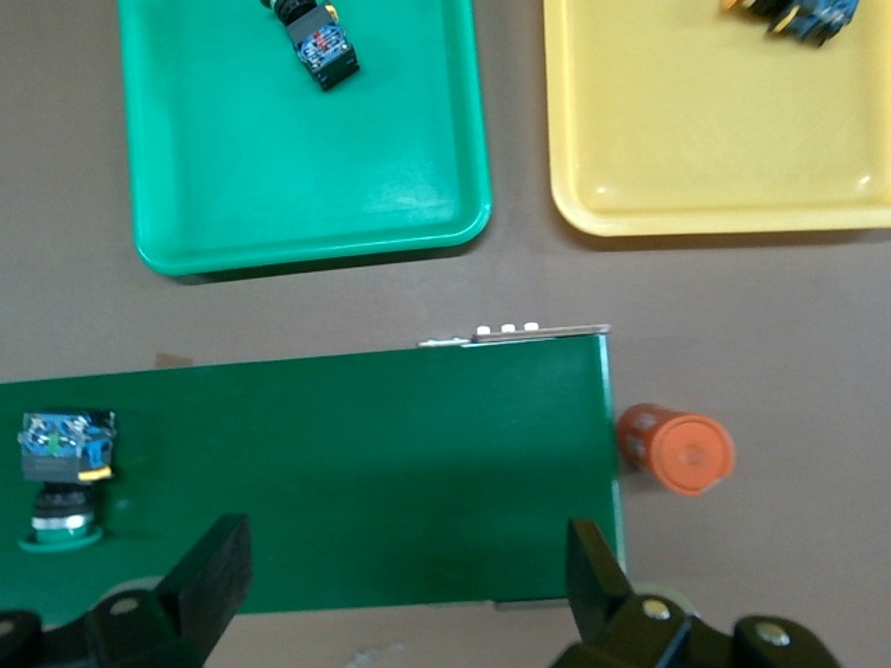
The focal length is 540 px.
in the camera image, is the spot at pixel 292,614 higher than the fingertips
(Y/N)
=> N.
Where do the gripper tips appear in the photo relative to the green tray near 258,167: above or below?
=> Below.
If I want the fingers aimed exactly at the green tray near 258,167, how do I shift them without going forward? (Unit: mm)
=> Left: 128mm, then up: 157mm.
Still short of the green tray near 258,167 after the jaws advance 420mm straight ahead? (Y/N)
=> N.
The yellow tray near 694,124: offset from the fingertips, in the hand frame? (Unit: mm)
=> Right: 188mm, then up: 184mm, then forward: 239mm.
